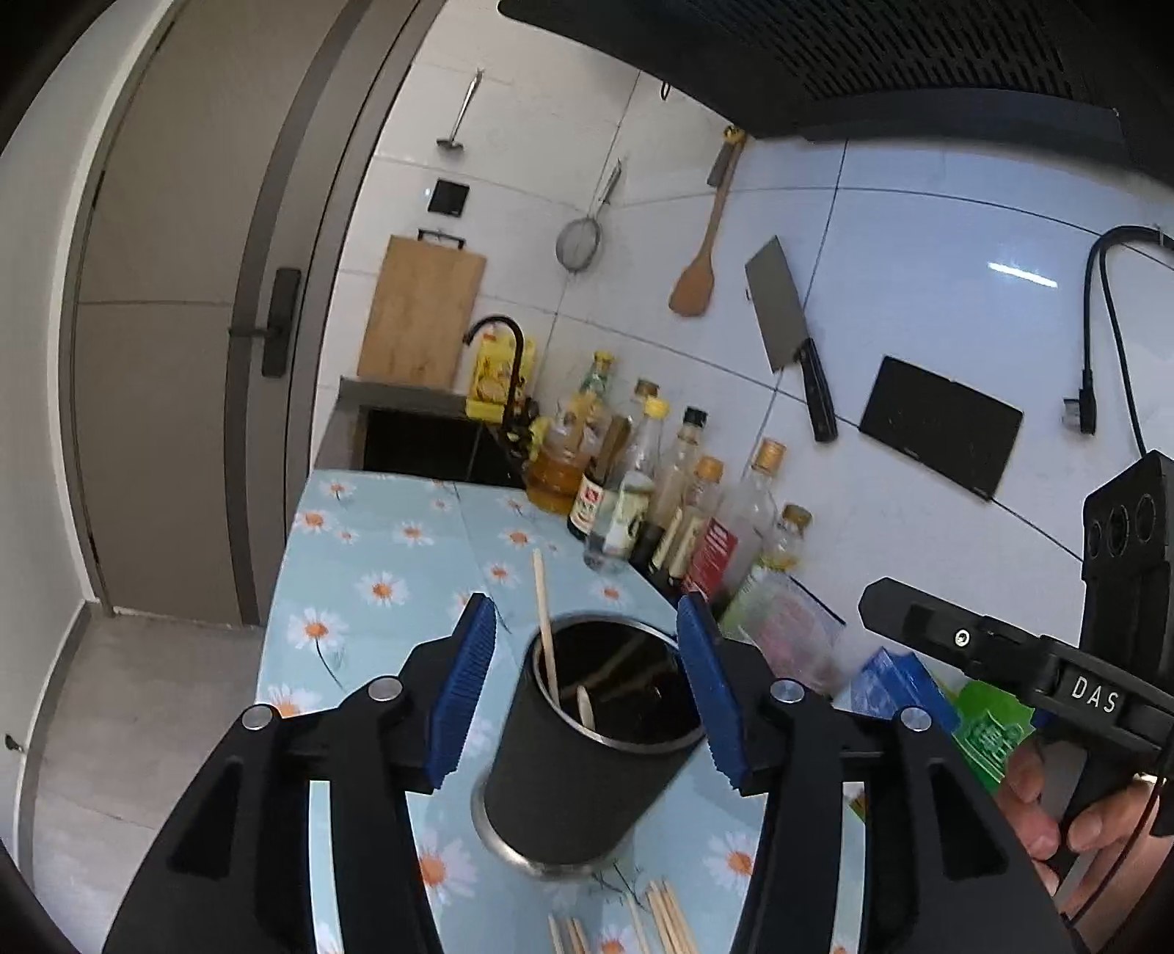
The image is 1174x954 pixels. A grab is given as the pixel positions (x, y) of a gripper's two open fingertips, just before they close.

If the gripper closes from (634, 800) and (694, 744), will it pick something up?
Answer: No

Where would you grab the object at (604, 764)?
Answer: [[491, 762], [584, 700]]

